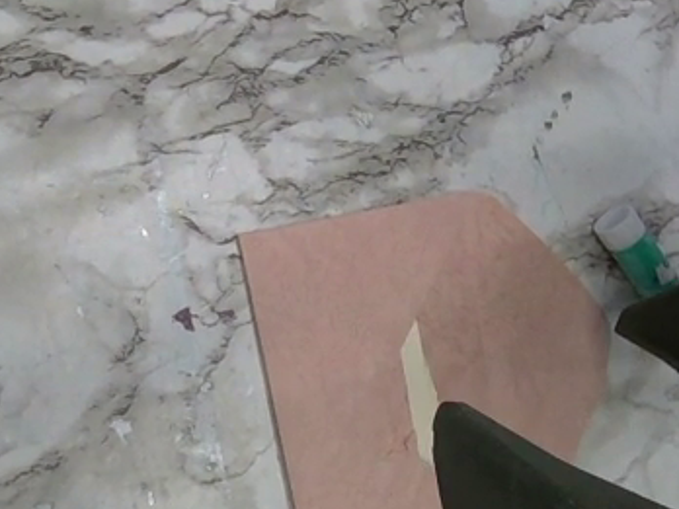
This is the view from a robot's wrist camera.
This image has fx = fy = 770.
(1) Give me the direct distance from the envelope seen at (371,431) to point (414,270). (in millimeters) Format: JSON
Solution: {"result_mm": 72}
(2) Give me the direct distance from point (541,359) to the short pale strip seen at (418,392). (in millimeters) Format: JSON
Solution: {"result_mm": 76}
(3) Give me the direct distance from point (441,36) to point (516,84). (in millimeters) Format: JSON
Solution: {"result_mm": 47}
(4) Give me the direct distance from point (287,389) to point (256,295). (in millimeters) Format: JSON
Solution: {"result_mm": 38}
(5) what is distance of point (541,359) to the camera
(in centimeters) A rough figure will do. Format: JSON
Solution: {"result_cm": 37}
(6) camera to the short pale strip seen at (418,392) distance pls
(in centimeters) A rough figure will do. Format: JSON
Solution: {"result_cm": 33}
